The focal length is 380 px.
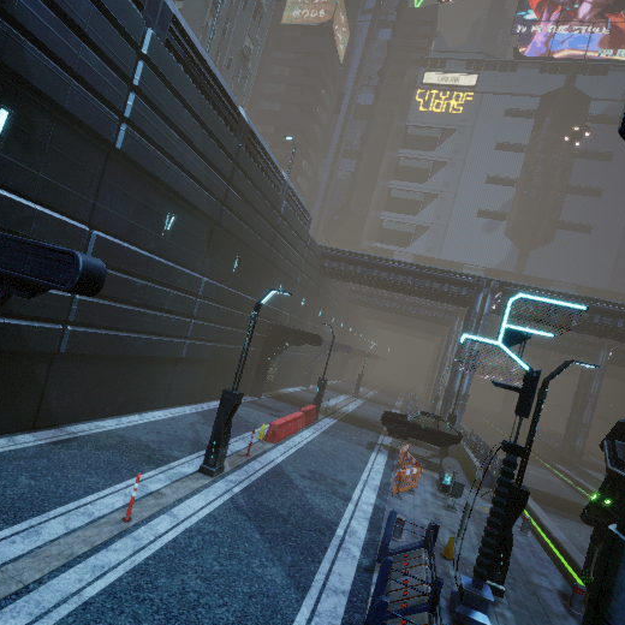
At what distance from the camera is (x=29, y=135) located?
8.90 metres

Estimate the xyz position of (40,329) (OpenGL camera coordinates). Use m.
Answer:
(-7.15, -0.48, -9.84)

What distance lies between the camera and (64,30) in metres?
9.01

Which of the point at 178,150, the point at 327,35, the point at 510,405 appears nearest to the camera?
the point at 178,150

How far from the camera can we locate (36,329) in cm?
974

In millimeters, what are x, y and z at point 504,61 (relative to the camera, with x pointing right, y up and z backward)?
(33197, 43338, -70973)

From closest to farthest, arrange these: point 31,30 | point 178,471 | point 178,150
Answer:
1. point 31,30
2. point 178,471
3. point 178,150

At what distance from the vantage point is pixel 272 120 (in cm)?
6162

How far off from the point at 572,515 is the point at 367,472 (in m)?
14.7

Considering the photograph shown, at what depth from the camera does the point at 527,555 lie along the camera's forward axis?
1126cm

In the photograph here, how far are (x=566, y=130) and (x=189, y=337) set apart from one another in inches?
3425

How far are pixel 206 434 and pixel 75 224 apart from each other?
8.41 meters

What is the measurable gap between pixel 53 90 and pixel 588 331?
31.5 m

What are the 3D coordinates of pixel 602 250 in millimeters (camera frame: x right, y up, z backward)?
(45643, 9522, -62951)

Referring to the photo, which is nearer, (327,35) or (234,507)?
(234,507)

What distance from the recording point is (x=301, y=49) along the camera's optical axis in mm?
62068

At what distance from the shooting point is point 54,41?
29.0ft

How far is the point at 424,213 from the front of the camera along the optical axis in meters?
70.8

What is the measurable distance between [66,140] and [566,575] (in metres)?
20.2

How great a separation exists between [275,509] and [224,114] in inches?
589

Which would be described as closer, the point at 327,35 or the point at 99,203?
the point at 99,203

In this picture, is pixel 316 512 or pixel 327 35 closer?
pixel 316 512

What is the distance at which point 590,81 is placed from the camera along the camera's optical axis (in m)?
67.1
